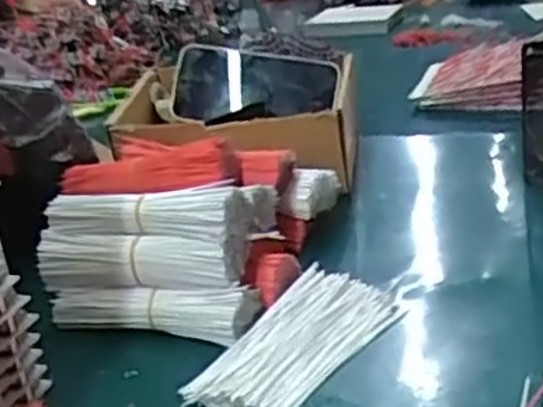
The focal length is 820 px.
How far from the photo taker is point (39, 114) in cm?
65.3

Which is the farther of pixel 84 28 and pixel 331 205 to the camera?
pixel 84 28

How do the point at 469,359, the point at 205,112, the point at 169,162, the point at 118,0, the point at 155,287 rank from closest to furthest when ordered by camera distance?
the point at 469,359 < the point at 155,287 < the point at 169,162 < the point at 205,112 < the point at 118,0

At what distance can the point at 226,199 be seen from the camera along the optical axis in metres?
0.550

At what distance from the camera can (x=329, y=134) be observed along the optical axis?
0.739 meters

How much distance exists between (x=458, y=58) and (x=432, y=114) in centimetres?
15.4

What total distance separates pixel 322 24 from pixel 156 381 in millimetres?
964

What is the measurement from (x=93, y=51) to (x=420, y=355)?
802 millimetres

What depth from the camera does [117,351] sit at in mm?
567

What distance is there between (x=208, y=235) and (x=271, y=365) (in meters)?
0.096

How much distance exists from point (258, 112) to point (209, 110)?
50 mm

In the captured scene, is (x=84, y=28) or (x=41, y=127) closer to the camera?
(x=41, y=127)

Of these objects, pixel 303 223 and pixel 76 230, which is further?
pixel 303 223

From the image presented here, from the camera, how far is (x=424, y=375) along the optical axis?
494 mm

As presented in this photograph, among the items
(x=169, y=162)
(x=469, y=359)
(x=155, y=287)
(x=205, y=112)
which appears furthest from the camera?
(x=205, y=112)

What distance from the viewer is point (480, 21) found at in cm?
140.6

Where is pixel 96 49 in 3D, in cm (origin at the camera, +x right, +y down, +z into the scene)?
(-24.9, -21.9, 117.4)

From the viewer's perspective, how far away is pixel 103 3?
136.5cm

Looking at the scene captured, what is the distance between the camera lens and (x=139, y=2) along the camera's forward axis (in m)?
1.393

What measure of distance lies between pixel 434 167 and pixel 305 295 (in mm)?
295

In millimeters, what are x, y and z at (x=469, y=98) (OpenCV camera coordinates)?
(227, -120, 930)

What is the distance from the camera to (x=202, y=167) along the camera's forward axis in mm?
622

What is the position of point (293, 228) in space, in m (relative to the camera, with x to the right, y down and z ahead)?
(0.018, 0.020, 0.664)
